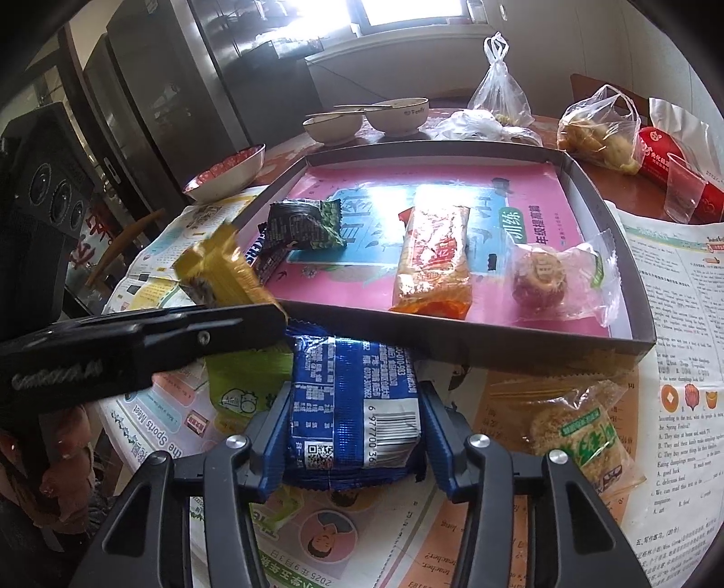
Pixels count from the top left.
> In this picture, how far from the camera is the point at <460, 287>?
0.117m
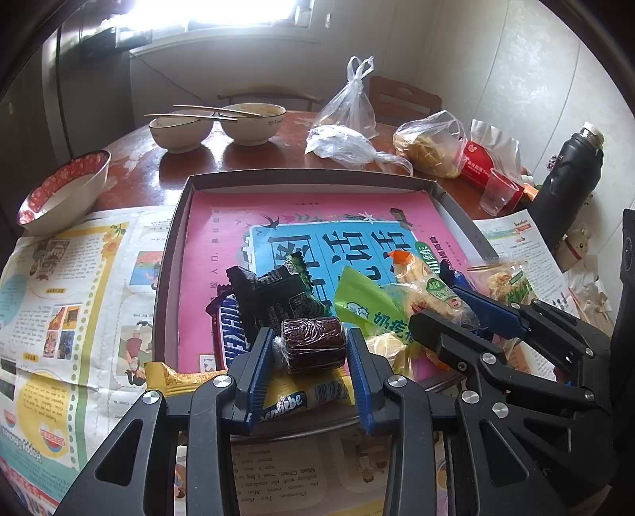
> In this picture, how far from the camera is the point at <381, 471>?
0.113m
